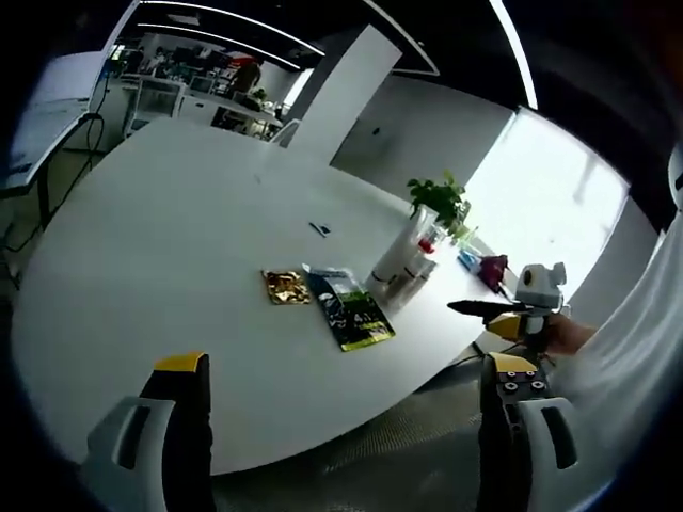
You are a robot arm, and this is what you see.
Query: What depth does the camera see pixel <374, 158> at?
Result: approx. 327.7 cm
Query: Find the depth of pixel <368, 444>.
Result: approx. 18.5 cm
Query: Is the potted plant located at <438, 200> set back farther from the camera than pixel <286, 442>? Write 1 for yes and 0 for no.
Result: 1
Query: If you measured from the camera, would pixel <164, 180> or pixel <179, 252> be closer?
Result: pixel <179, 252>
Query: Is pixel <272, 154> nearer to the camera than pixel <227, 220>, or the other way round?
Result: pixel <227, 220>
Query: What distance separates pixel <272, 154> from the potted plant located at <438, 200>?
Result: approx. 81.3 cm
